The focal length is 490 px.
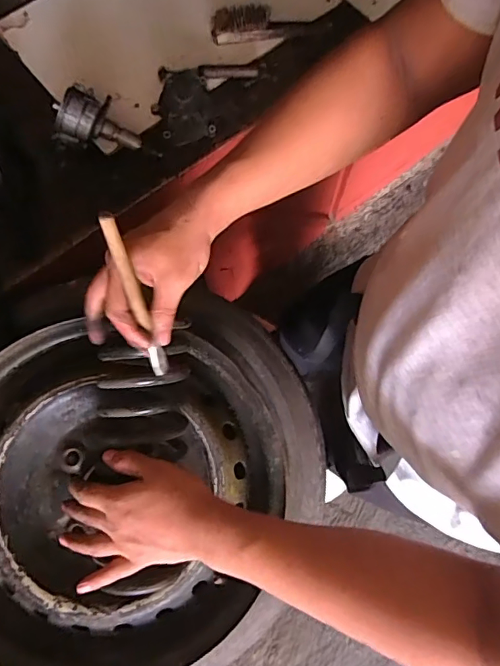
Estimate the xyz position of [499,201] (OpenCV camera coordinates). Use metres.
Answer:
(0.126, -0.067, 0.249)

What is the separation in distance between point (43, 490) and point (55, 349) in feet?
0.52

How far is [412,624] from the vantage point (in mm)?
318

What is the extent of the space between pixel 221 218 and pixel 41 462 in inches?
13.41

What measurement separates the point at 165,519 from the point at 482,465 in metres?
0.25

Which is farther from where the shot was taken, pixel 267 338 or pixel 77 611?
pixel 267 338

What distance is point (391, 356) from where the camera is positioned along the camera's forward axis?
368mm

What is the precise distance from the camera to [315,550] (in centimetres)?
37.2

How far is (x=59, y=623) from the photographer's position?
50.4 cm

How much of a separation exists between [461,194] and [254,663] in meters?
1.22

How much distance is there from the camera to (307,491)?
681mm

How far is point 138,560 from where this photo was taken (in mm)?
431

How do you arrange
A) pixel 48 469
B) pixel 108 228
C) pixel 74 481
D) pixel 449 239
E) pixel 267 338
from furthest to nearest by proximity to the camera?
pixel 267 338 > pixel 48 469 > pixel 74 481 > pixel 108 228 > pixel 449 239

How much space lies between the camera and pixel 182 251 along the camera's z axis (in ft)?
1.34

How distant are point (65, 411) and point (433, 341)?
1.319ft

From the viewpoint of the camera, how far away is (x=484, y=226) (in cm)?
26.1

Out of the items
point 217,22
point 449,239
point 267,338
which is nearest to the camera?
point 449,239

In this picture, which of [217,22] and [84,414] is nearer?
[84,414]

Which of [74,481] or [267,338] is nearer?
[74,481]

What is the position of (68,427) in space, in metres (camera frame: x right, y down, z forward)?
(-0.203, 0.106, 0.550)

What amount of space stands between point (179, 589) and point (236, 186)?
0.41 m

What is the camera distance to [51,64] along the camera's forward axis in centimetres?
85.3

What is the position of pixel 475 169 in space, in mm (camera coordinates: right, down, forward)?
(122, -89, 266)
